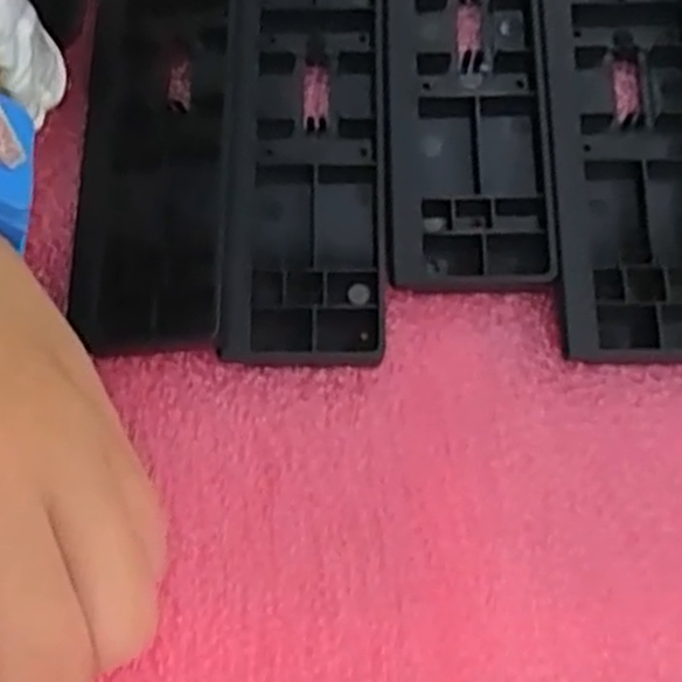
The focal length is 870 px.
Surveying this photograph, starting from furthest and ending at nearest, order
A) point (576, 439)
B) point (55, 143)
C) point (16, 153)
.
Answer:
point (55, 143), point (576, 439), point (16, 153)

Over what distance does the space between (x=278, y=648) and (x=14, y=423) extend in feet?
0.280

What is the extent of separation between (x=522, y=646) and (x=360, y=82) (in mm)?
162

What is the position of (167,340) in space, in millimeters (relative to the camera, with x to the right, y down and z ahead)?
(-44, 0, 221)

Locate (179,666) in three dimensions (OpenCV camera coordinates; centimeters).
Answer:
(-3.8, 7.7, 19.8)

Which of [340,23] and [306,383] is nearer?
[306,383]

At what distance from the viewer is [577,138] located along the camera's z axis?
9.84 inches

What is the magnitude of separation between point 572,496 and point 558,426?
1.8 cm

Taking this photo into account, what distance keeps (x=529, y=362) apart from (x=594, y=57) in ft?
0.305

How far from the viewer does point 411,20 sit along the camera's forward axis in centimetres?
26.2

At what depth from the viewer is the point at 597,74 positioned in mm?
260

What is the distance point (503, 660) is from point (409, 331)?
86 mm

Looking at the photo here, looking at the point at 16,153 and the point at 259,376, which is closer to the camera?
the point at 16,153

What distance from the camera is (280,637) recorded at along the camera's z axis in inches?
7.90

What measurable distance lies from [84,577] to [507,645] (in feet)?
0.329

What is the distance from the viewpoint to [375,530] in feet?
0.690

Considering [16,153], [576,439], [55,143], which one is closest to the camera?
[16,153]

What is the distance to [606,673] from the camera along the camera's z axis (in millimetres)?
198

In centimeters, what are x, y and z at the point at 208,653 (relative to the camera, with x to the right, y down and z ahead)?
(-3.2, 7.4, 19.9)

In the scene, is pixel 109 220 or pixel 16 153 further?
pixel 109 220

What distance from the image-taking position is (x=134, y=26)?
26.0cm

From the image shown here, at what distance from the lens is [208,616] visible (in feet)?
0.664

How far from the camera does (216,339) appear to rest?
8.55 inches
